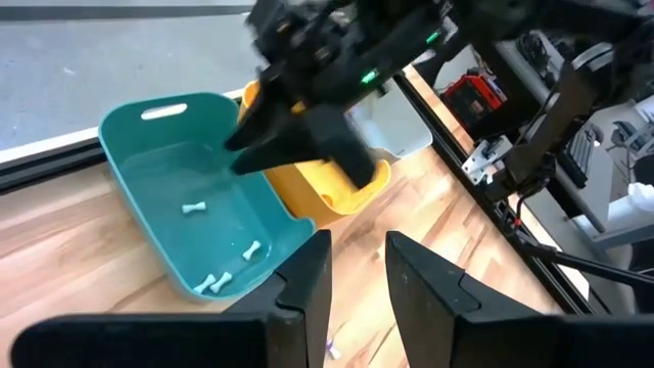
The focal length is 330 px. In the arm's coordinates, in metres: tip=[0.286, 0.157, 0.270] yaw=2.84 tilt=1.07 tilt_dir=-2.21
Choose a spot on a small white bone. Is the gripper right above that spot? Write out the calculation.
Small white bone: pixel (226, 279)
Where the gripper would land: (184, 359)
Error right in the picture ≈ 0.021 m
Error up in the picture ≈ 0.076 m
Picture right, in the arm's axes = (cos(yaw), sin(yaw)) = (cos(2.84), sin(2.84)) = (-0.955, 0.297)
Picture up, in the arm's axes = (-sin(yaw), cos(yaw)) = (-0.297, -0.955)
Move = error right · picture right + error up · picture up = 0.021 · (-0.955, 0.297) + 0.076 · (-0.297, -0.955) = (-0.043, -0.066) m
Target = tip + move = (0.286, 0.157) + (-0.043, -0.066) = (0.243, 0.091) m
Distance to move = √((-0.043)² + (-0.066)²) = 0.079 m
Lined up (within 0.02 m)? 0.079 ≥ 0.02, so no
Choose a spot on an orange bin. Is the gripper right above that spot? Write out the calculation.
Orange bin: pixel (317, 192)
Where the gripper would land: (184, 359)
Error right in the picture ≈ 0.085 m
Error up in the picture ≈ 0.165 m
Picture right, in the arm's axes = (cos(yaw), sin(yaw)) = (cos(2.84), sin(2.84)) = (-0.955, 0.297)
Picture up, in the arm's axes = (-sin(yaw), cos(yaw)) = (-0.297, -0.955)
Move = error right · picture right + error up · picture up = 0.085 · (-0.955, 0.297) + 0.165 · (-0.297, -0.955) = (-0.130, -0.132) m
Target = tip + move = (0.286, 0.157) + (-0.130, -0.132) = (0.156, 0.025) m
Distance to move = √((-0.130)² + (-0.132)²) = 0.185 m
Lined up (within 0.02 m)? 0.185 ≥ 0.02, so no
